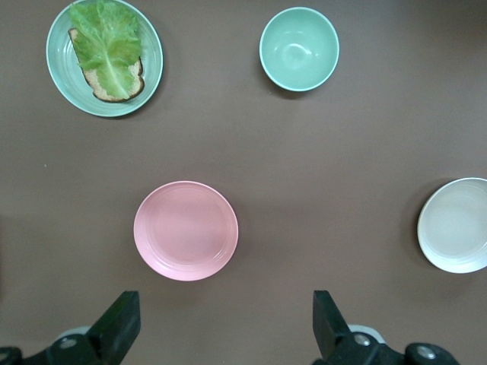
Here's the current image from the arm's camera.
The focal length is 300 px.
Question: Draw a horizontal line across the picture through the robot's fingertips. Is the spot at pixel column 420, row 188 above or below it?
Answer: The spot at pixel column 420, row 188 appears above the robot's fingertips in the picture.

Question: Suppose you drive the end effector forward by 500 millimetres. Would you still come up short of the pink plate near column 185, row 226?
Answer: no

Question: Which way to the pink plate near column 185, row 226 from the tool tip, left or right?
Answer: Pretty sure it's left.

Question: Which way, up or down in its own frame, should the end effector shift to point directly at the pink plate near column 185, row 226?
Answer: Shift down.

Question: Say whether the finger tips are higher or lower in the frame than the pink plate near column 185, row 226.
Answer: In the frame, the finger tips appear lower than the pink plate near column 185, row 226.

